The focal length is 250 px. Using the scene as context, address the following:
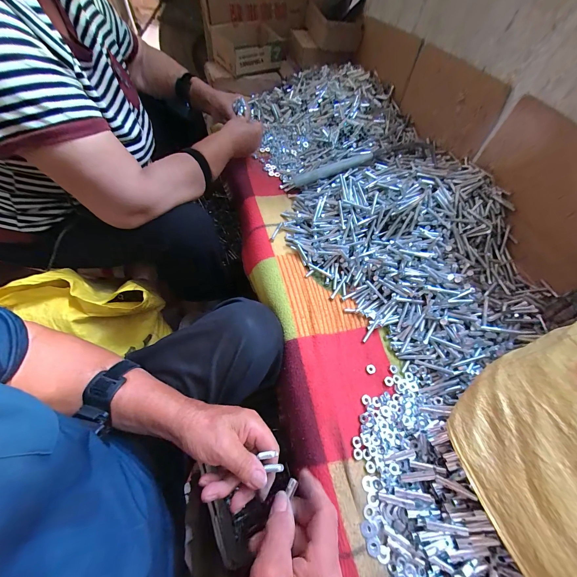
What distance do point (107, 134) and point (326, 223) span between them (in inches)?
15.65

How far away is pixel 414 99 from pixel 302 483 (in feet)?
2.736

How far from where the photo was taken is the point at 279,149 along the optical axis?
2.253 ft

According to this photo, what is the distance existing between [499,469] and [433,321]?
0.694 feet

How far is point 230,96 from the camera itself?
2.218ft

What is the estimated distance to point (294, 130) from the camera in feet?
2.304

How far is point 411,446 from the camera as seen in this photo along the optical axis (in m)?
0.366

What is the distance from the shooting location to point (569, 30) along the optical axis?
1.173 feet

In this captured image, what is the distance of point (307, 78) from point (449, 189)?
0.566 meters

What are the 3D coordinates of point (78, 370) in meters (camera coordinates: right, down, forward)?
(-0.257, 0.101, 0.311)

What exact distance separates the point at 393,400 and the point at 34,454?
42.2cm

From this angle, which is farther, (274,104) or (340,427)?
(274,104)

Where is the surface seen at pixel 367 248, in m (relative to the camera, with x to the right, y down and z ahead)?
(0.158, -0.081, 0.512)

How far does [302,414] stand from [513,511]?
247 millimetres

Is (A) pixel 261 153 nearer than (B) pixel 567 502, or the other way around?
(B) pixel 567 502

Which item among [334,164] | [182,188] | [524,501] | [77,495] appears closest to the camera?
[77,495]

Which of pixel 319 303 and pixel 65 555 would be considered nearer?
pixel 65 555

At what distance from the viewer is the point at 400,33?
2.002 feet

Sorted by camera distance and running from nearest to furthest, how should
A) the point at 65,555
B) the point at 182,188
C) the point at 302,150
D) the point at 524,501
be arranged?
the point at 65,555
the point at 524,501
the point at 182,188
the point at 302,150

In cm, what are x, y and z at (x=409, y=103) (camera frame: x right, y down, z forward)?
(31.1, -47.5, 65.2)

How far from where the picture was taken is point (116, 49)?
1.909 ft

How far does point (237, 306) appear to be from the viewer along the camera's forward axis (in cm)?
40.1

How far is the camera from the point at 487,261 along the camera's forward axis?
48.5 centimetres
